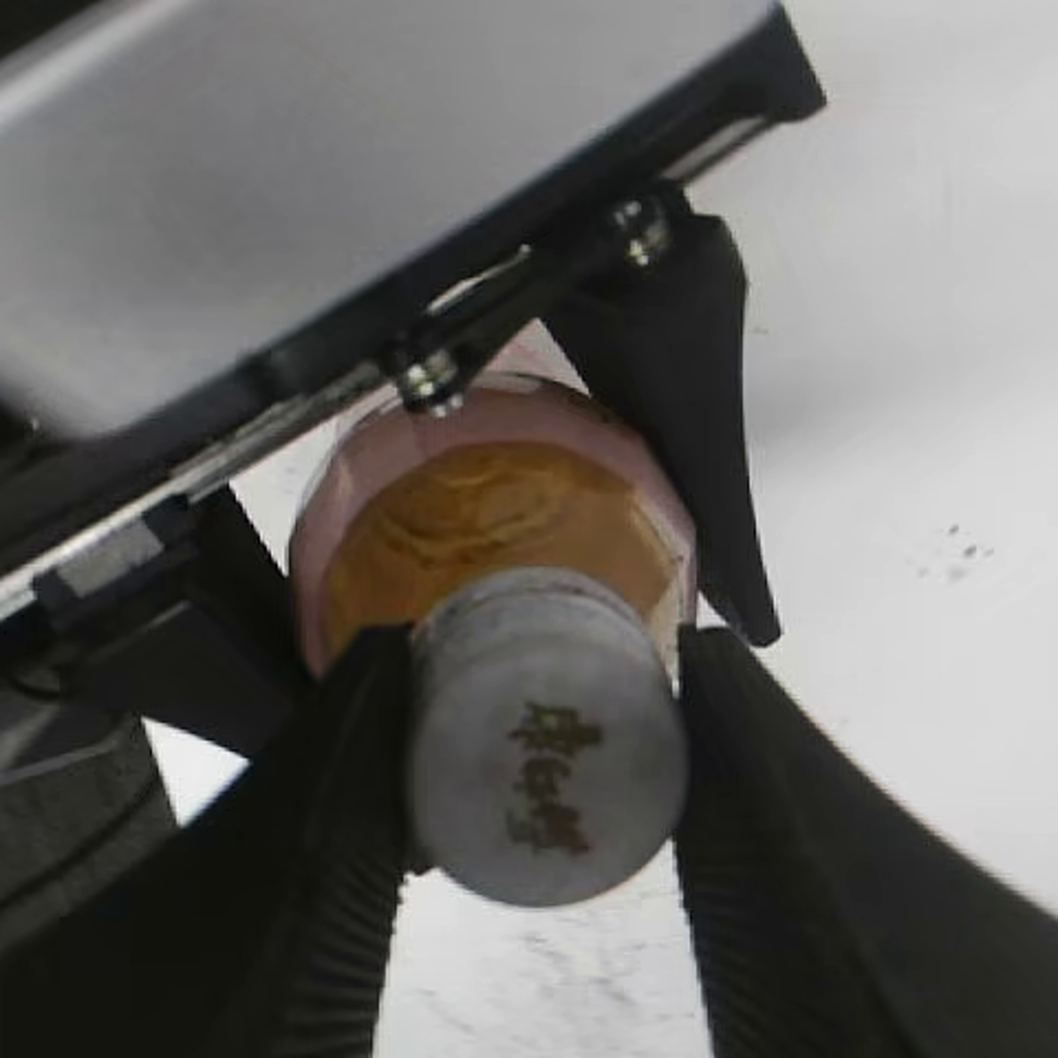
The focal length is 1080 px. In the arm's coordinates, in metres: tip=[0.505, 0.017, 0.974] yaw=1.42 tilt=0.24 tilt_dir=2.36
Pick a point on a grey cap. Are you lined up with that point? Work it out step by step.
Grey cap: at (549, 765)
Where the gripper would land: (547, 714)
Error right in the picture: about -0.003 m
Error up in the picture: about 0.004 m
Picture right, in the arm's axes = (cos(yaw), sin(yaw)) = (cos(1.42), sin(1.42)) = (0.150, 0.989)
Picture up, in the arm's axes = (-sin(yaw), cos(yaw)) = (-0.989, 0.150)
Move = error right * picture right + error up * picture up = -0.003 * (0.150, 0.989) + 0.004 * (-0.989, 0.150) = (-0.004, -0.002) m
New position = tip + move = (0.505, 0.017) + (-0.004, -0.002) = (0.501, 0.015) m
Length of the move = sqrt((-0.004)^2 + (-0.002)^2) = 0.004 m
Lined up (within 0.02 m)? 0.004 < 0.02, so yes
